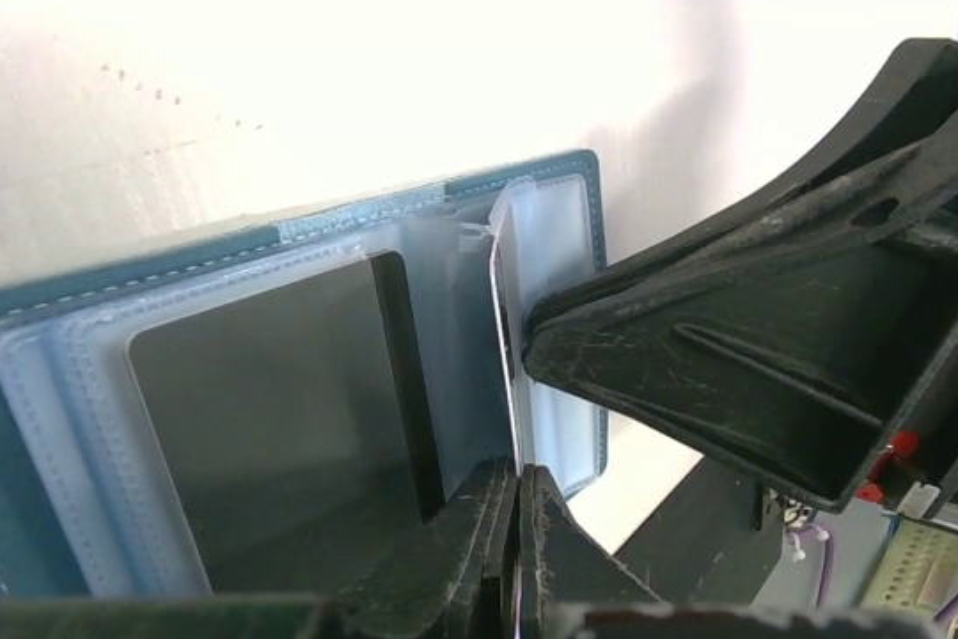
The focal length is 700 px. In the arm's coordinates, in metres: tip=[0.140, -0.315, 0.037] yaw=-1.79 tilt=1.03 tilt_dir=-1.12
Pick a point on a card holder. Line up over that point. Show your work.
Card holder: pixel (112, 485)
Spot straight below the gripper: (439, 442)
Gap right in the picture ≈ -0.069 m
Gap up in the picture ≈ 0.013 m, ignoring height (the point only appears below the landing spot because of the viewpoint)
Picture right, in the arm's axes = (cos(yaw), sin(yaw)) = (cos(-1.79), sin(-1.79)) = (-0.217, -0.976)
Picture up, in the arm's axes = (-sin(yaw), cos(yaw)) = (0.976, -0.217)
Move = gap right × picture right + gap up × picture up = -0.069 × (-0.217, -0.976) + 0.013 × (0.976, -0.217) = (0.028, 0.065) m
Target = tip + move = (0.140, -0.315) + (0.028, 0.065) = (0.168, -0.250) m
Length of the move = √(0.028² + 0.065²) = 0.071 m
Lined up before the move (within 0.02 m)? 0.071 ≥ 0.02, so no
